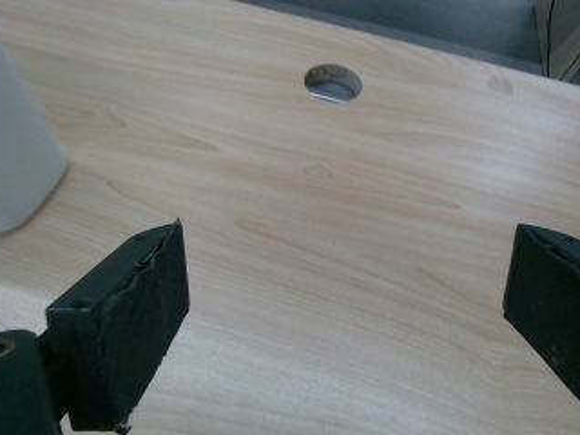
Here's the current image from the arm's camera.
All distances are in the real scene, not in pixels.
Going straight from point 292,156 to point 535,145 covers 20.0cm.
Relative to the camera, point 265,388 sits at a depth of 20.1cm.
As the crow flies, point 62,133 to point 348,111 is 21.2cm.
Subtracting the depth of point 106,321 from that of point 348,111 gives 25.2cm.
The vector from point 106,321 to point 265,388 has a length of 15.5cm.
